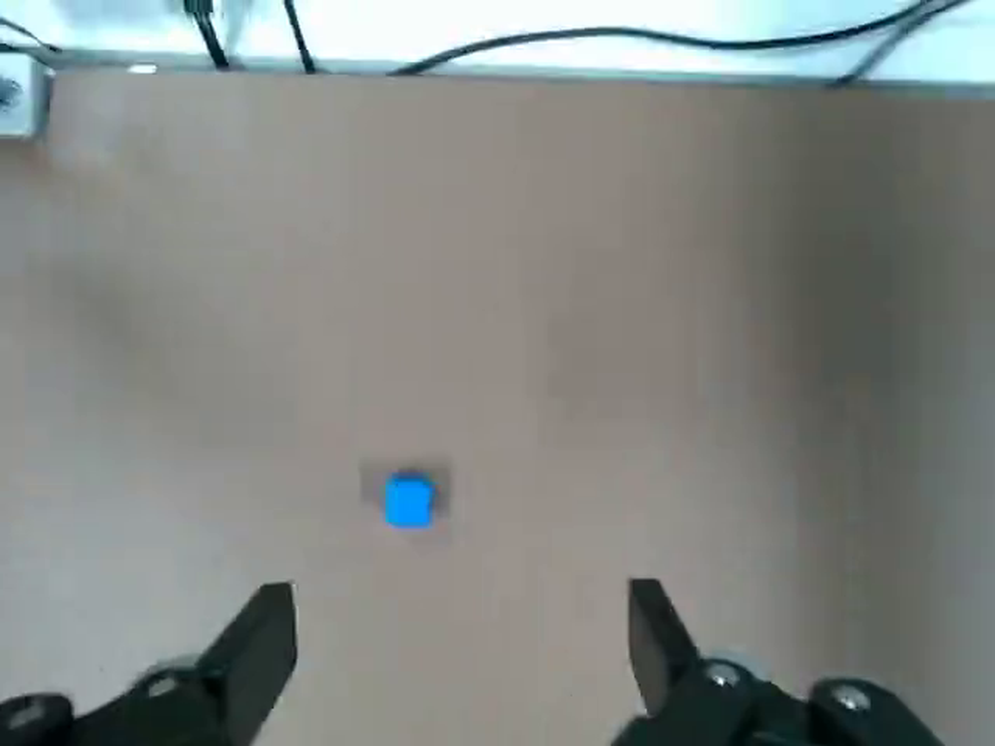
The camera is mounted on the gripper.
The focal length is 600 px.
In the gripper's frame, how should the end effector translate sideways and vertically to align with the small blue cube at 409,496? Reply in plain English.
It's 0.037 meters to the left and 0.023 meters down in the gripper's frame.
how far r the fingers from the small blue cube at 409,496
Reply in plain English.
About 0.153 meters.
